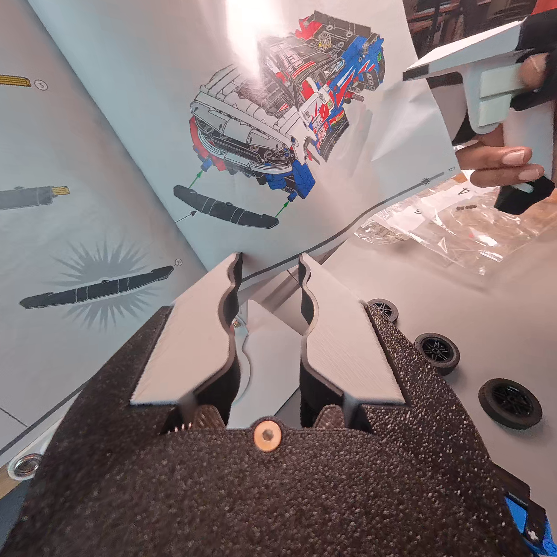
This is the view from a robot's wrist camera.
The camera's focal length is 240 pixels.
Less than 5.4 cm between the lens and point (171, 43)? Return a boolean.
False
What's the z-distance of point (358, 411) from the camera?
6.3 cm
Looking at this photo, what's the depth of point (501, 263)?
35.7 cm
In three-dimensional space, how far apart are point (478, 178) and point (342, 82)?
16.7 cm
How much distance separates the camera from point (165, 371)?
6.8 cm
whether point (342, 82) is farther from the viewer than point (478, 178)
Return a boolean.
False
Range to point (546, 391)?
24.0 cm
